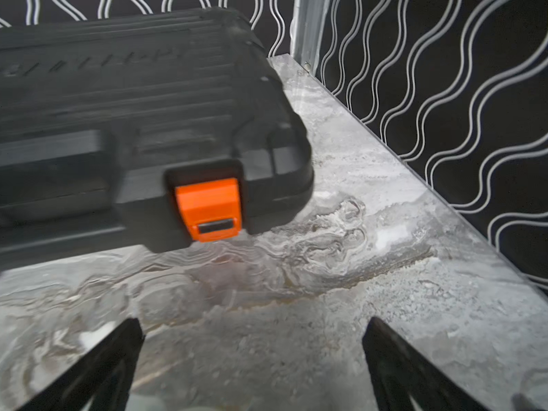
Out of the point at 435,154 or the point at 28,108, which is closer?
the point at 28,108

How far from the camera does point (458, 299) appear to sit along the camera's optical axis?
0.175 metres

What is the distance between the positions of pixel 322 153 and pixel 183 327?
0.675 ft

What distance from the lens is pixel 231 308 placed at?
160 millimetres

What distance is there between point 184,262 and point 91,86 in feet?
0.475

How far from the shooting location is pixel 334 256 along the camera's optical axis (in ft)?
0.615

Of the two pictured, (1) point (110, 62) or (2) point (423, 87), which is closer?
(1) point (110, 62)

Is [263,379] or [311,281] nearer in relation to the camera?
[263,379]

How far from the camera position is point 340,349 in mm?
152

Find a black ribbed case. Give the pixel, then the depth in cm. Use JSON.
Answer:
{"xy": [96, 124], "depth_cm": 14.0}

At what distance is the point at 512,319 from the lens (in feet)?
0.554

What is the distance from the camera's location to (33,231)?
0.423 feet

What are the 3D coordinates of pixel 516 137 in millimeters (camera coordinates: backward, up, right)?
(-190, 48, 183)

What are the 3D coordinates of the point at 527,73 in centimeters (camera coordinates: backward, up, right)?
(-17.6, 8.7, 17.8)

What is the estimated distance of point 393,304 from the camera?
0.555 feet

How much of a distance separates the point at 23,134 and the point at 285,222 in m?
0.181

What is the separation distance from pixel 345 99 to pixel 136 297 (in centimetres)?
35.8

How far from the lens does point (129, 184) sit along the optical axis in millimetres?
122
